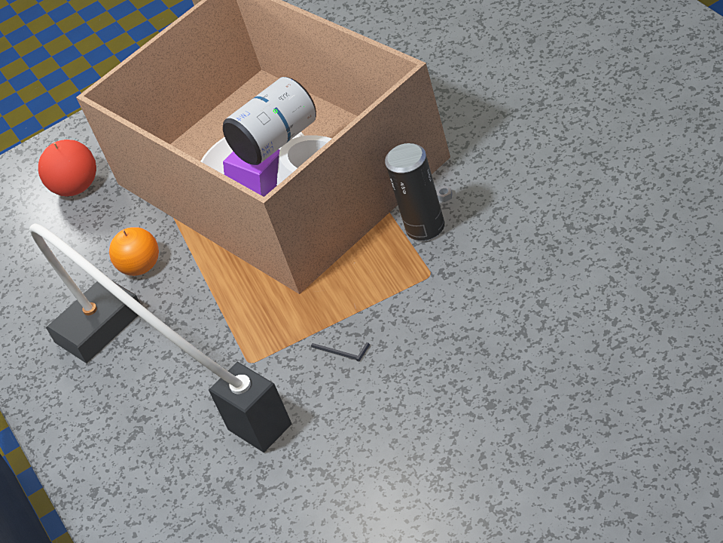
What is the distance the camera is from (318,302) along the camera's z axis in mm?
1945

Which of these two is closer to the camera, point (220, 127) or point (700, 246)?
point (700, 246)

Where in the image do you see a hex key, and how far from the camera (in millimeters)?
(343, 353), 1869 millimeters

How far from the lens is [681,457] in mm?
1655

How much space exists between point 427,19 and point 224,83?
0.327 m

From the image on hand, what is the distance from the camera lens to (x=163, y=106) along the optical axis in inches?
86.47

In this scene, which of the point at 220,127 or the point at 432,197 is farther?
the point at 220,127

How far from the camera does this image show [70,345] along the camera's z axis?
1958 millimetres

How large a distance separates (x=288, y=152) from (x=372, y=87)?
0.172 metres

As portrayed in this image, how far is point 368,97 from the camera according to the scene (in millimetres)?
2116

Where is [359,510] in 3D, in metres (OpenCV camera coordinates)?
(-0.002, 0.273, 1.707)

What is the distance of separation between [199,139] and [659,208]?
705 mm

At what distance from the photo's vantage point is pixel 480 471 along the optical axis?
170.5cm

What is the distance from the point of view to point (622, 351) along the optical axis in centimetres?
177.5

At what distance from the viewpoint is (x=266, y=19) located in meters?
2.184

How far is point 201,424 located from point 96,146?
0.609 m

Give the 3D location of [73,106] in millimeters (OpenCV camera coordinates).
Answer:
(-663, -379, 3444)

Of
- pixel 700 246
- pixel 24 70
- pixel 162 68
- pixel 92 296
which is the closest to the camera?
pixel 700 246
